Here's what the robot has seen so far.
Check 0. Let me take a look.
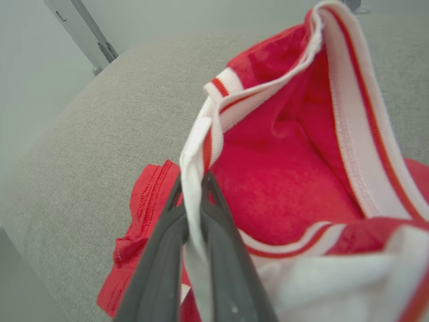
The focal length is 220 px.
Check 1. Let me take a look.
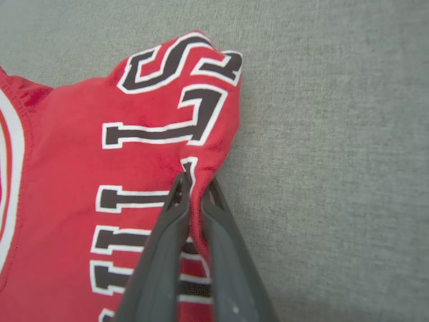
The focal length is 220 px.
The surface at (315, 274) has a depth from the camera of 3.8 in.
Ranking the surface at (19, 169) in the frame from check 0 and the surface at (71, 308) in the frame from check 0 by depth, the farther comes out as the surface at (19, 169) in the frame from check 0.
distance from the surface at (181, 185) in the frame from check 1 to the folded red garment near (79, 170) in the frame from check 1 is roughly 2.4 in
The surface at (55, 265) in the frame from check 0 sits 9.0 in from the camera.
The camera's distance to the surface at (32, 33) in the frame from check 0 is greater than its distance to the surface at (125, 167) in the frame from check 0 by 16.0 in.
